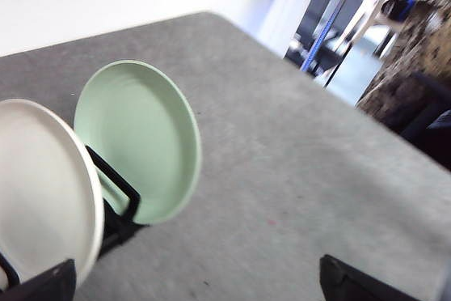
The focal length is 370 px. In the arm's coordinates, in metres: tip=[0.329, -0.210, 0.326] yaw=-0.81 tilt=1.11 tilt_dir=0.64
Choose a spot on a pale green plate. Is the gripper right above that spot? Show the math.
Pale green plate: pixel (133, 116)
Going straight down, the gripper lands: below the picture
Error right in the picture ≈ -0.043 m
Error up in the picture ≈ 0.328 m
Picture right, in the arm's axes = (cos(yaw), sin(yaw)) = (cos(-0.81), sin(-0.81)) = (0.689, -0.724)
Picture up, in the arm's axes = (-sin(yaw), cos(yaw)) = (0.724, 0.689)
Move = error right · picture right + error up · picture up = -0.043 · (0.689, -0.724) + 0.328 · (0.724, 0.689) = (0.208, 0.257) m
Target = tip + move = (0.329, -0.210) + (0.208, 0.257) = (0.537, 0.047) m
Length of the move = √(0.208² + 0.257²) = 0.331 m
Lined up (within 0.02 m)? 0.331 ≥ 0.02, so no
